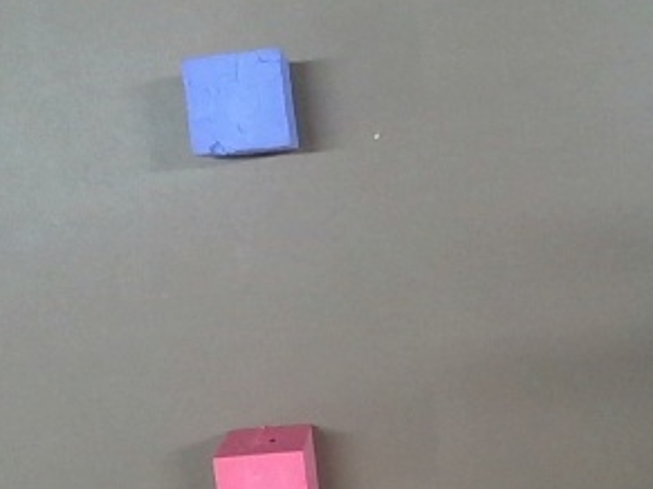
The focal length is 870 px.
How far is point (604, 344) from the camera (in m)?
0.61
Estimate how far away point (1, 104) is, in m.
0.59
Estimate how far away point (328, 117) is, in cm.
58.6
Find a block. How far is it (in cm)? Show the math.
Location: (263, 467)
Edge pixels: (217, 488), (316, 479)
Size in pixels = √((316 - 217)² + (488 - 479)²) = 99 px
Actual size ≈ 6.5 cm
Distance = focal length · actual size / size in pixels = 870 · 6.5 / 99 = 57.1 cm
